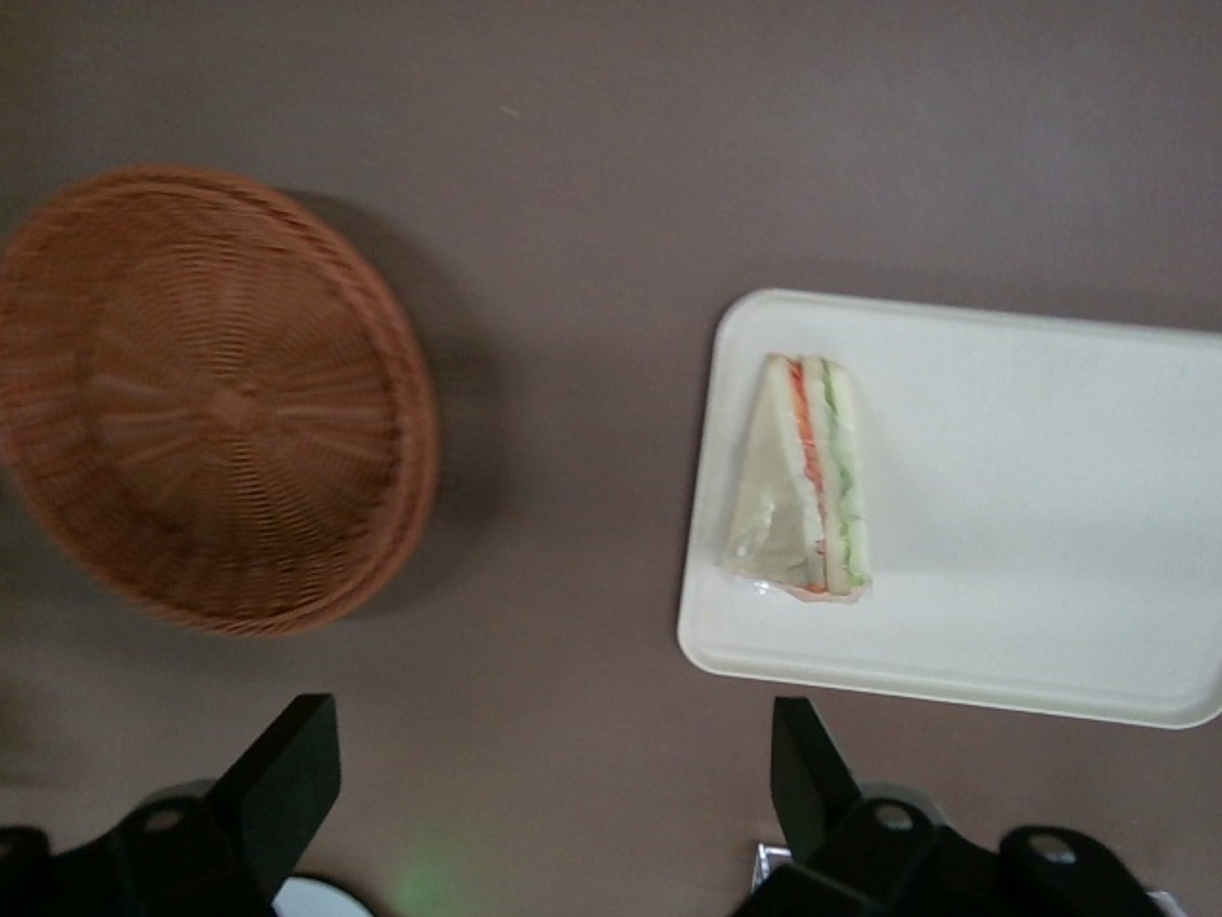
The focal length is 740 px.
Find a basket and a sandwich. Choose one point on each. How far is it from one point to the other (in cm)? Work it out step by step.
Basket: at (210, 394), depth ~ 48.5 cm
Sandwich: at (808, 480), depth ~ 46.1 cm
Difference in the image plane ~ 39.0 cm
Depth difference = 48.5 - 46.1 = 2.4 cm
Straight-line distance = sqrt(difference in the image plane**2 + depth difference**2) = sqrt(39.0**2 + 2.4**2) = 39.1 cm
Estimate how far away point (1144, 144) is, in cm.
40.7
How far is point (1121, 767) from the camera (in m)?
0.528
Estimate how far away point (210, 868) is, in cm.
8.8
